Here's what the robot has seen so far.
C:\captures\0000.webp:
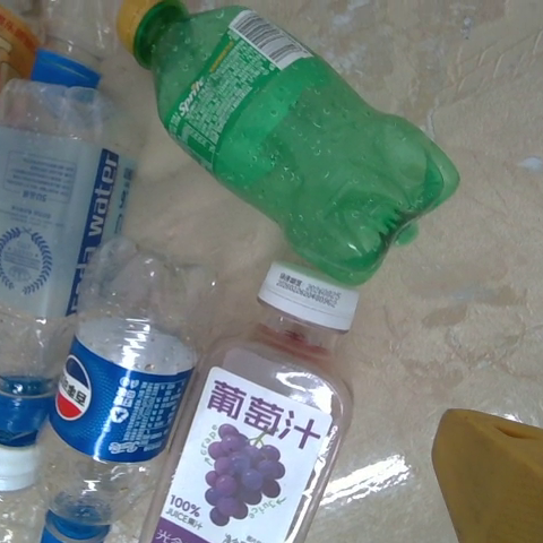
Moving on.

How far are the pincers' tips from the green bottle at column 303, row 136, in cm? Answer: 10.3
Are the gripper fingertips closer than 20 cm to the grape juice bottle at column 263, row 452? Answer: Yes
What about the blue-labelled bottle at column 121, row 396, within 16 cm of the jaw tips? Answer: Yes
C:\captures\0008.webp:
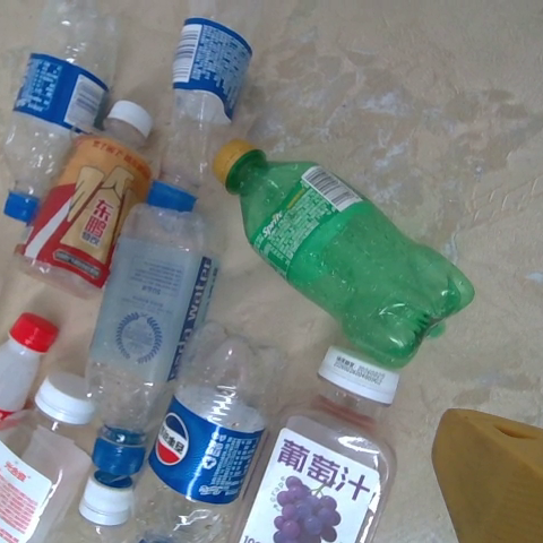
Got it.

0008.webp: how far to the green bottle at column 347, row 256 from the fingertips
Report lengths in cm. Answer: 14.4
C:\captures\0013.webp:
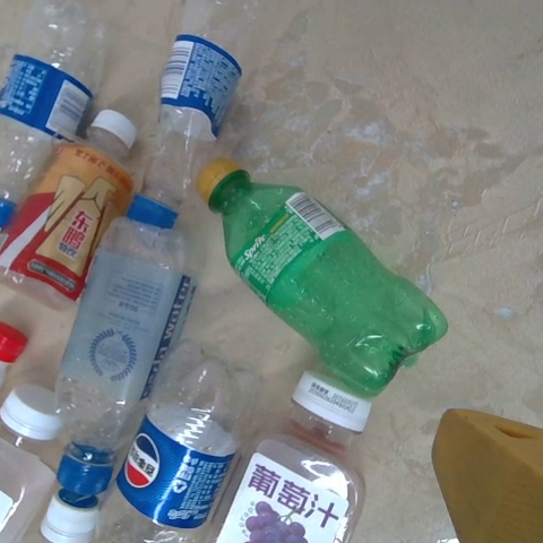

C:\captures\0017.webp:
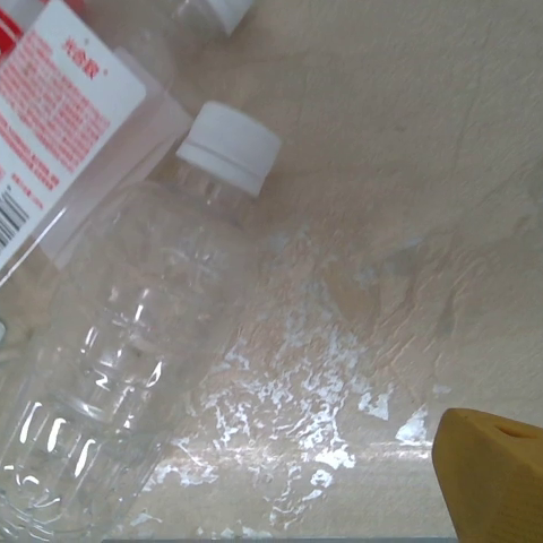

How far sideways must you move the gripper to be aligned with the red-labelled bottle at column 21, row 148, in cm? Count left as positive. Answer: +6.8
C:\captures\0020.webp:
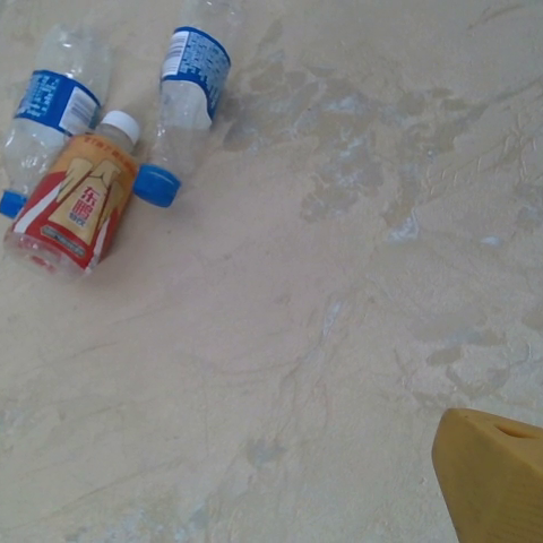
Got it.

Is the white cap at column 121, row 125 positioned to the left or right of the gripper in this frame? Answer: left
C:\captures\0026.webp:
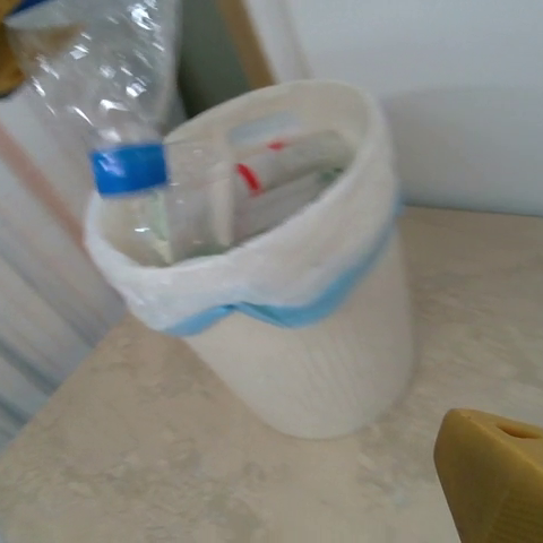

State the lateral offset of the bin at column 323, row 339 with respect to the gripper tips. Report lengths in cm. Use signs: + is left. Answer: -8.9
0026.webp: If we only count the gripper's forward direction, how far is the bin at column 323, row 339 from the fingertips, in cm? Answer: 22.6
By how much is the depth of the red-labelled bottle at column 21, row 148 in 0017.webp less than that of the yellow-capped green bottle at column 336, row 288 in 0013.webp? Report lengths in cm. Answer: 5.9
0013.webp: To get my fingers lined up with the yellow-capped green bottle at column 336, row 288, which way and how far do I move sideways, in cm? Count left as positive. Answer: -6.0
